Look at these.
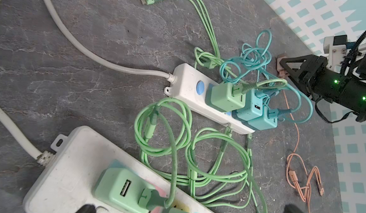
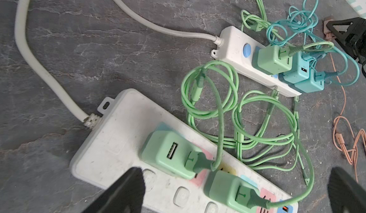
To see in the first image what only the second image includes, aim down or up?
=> down
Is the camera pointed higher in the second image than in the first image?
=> no
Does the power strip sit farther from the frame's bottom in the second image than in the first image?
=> yes
